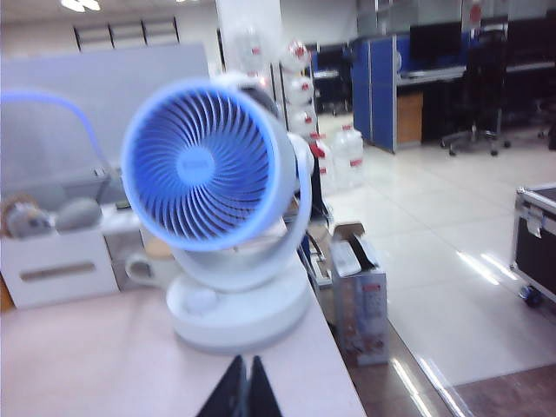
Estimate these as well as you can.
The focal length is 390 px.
What's the fingertip-to-target distance if the target is the fan at (213, 200), in cm? A rough figure will do.

37 cm

